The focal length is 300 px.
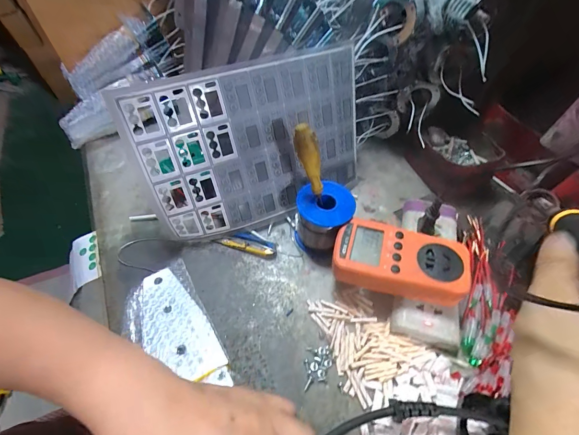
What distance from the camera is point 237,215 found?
36.0cm

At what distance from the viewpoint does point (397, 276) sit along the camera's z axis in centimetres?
28.3

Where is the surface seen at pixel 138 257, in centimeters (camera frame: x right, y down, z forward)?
(-18.2, 4.8, 35.9)

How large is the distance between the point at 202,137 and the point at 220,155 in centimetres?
2.6

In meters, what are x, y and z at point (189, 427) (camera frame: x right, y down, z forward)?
(-0.059, 0.123, 0.176)

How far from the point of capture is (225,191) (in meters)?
0.34

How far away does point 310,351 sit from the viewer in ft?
0.96

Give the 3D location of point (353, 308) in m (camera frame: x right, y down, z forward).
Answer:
(0.069, 0.097, 0.321)

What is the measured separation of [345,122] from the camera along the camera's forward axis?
0.38 meters

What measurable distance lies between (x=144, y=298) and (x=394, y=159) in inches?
15.57

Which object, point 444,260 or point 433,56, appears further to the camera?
point 433,56

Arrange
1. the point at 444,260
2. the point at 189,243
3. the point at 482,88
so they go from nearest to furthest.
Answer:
the point at 444,260 < the point at 189,243 < the point at 482,88

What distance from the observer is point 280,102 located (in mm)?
332

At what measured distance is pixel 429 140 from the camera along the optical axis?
0.45m

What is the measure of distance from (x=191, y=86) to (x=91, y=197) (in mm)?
237

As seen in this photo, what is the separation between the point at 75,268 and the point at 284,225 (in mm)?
257

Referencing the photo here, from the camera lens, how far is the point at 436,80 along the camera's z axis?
0.41 m

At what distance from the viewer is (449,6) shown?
35.2 cm

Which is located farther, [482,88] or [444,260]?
[482,88]

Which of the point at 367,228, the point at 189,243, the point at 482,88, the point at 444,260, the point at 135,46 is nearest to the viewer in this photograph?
the point at 444,260

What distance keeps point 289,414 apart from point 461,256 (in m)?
0.21

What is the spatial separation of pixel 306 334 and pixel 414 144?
313 mm
